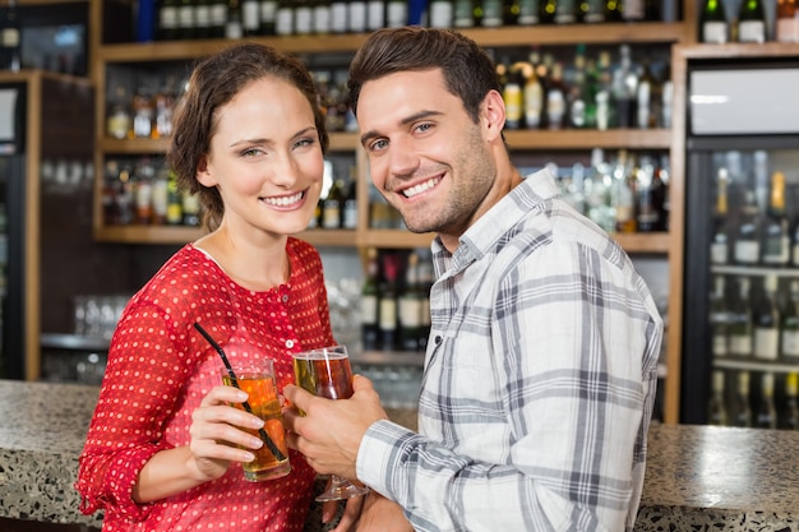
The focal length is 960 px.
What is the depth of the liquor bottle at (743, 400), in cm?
399.0
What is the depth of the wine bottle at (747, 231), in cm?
389.1
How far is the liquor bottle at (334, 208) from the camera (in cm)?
428.5
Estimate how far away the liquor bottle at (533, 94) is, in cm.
405.5
